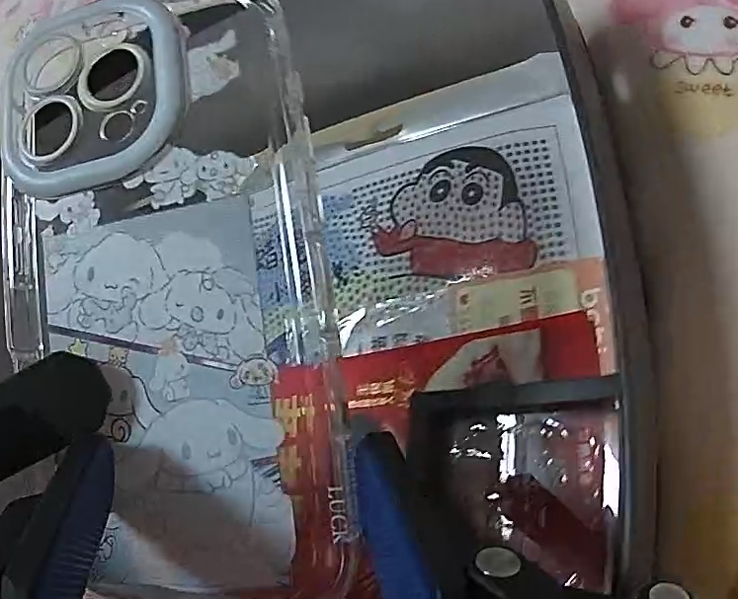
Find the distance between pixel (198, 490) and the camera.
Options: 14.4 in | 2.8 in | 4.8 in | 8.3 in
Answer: 4.8 in
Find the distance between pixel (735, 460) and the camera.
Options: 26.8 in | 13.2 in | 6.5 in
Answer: 6.5 in
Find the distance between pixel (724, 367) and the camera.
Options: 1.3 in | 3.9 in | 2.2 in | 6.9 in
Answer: 6.9 in
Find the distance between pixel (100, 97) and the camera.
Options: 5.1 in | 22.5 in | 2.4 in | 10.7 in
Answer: 5.1 in
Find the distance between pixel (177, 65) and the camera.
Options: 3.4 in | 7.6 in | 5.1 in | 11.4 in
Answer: 5.1 in
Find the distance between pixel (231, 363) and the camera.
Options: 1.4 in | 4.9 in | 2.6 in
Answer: 4.9 in
